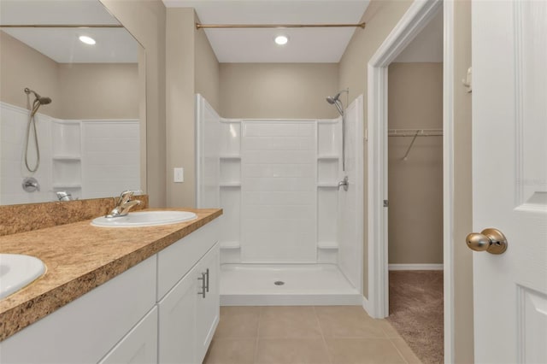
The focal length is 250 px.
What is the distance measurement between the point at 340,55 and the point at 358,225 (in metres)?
1.89

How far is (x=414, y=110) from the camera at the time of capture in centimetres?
289

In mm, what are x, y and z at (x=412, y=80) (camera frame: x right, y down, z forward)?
(1623, -1184, 2883)

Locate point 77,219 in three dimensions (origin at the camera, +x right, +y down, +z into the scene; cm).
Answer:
(-92, 18, 116)

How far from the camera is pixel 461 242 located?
3.27 ft

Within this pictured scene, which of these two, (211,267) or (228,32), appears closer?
(211,267)

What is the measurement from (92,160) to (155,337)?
0.94m

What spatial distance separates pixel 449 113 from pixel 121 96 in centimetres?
167

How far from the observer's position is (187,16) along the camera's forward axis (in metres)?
1.98

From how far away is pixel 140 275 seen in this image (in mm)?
693

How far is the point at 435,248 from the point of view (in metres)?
2.90

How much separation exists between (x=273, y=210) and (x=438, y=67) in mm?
2552

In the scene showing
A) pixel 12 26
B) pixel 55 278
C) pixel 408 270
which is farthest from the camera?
pixel 408 270

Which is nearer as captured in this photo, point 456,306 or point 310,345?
point 456,306

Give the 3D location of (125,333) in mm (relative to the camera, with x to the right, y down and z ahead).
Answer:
(-374, 382, 622)

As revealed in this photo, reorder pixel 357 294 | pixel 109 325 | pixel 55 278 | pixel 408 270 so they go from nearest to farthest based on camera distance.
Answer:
pixel 55 278 → pixel 109 325 → pixel 357 294 → pixel 408 270

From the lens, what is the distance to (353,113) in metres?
2.28

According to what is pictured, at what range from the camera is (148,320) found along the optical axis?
0.73m

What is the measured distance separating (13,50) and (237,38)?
1895 mm

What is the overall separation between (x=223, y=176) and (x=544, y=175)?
8.81ft

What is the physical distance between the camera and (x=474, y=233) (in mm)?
618

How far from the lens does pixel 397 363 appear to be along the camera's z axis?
4.70 feet
